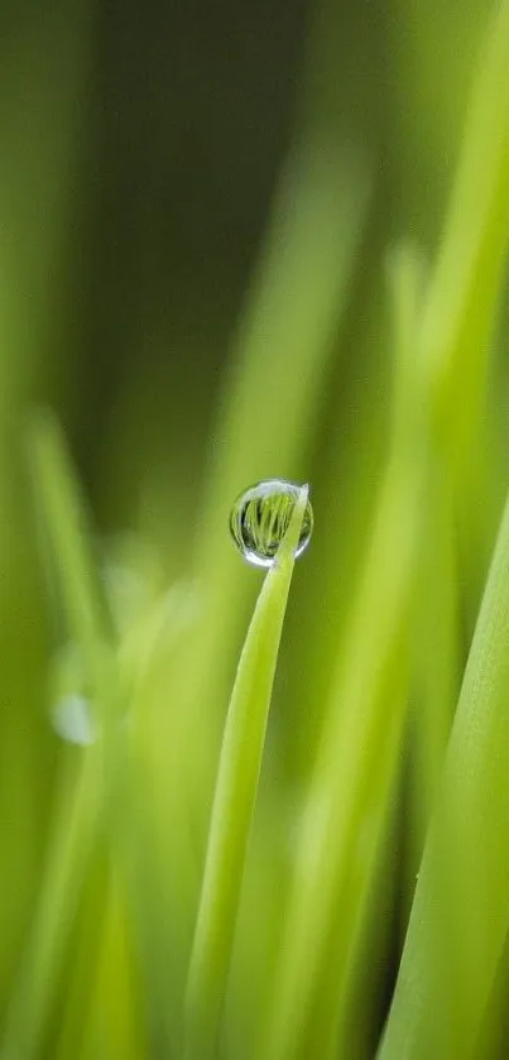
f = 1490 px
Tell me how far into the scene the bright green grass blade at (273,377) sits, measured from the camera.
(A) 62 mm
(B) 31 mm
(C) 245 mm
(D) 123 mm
A
